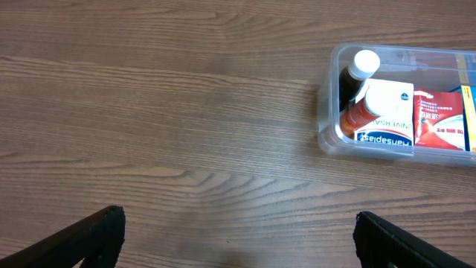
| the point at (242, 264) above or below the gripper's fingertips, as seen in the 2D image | Below |
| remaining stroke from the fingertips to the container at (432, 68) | 25.9 centimeters |
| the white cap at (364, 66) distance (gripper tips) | 25.5 centimeters |
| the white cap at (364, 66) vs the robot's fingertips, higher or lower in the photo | Higher |
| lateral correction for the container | Right |
